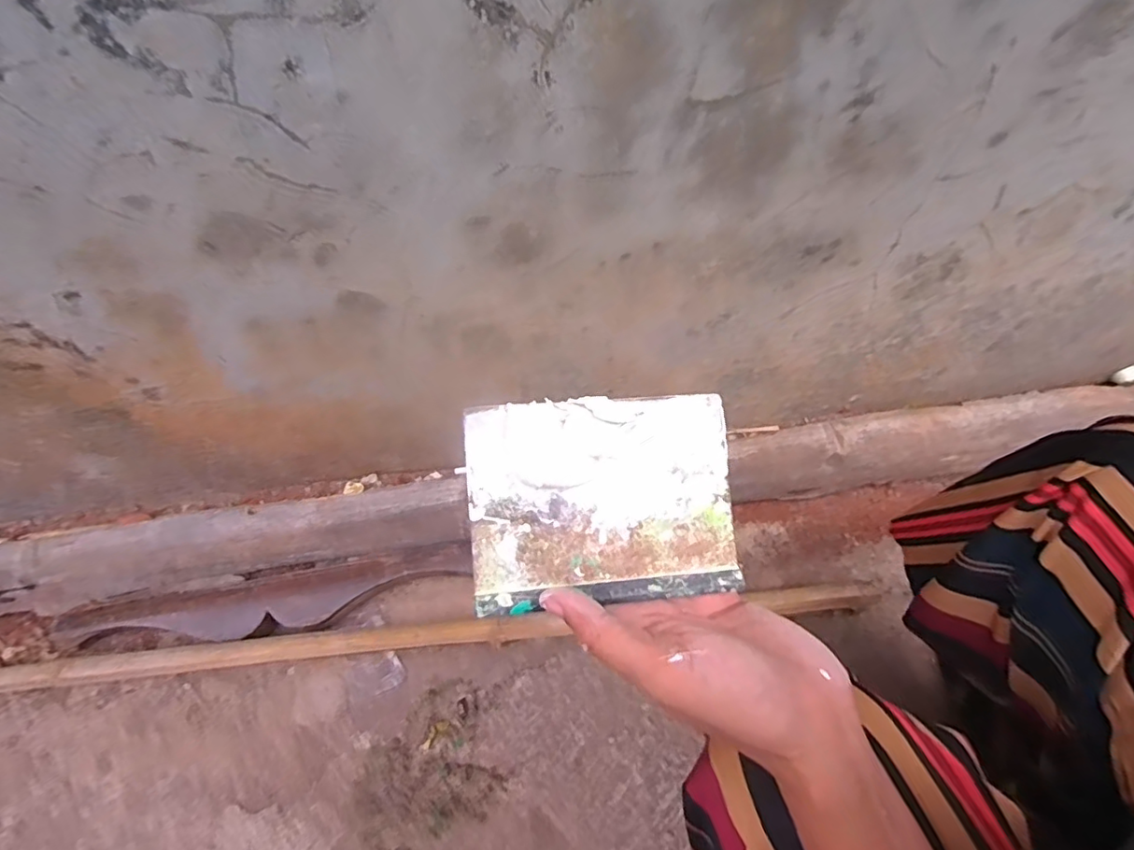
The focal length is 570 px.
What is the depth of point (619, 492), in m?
0.251
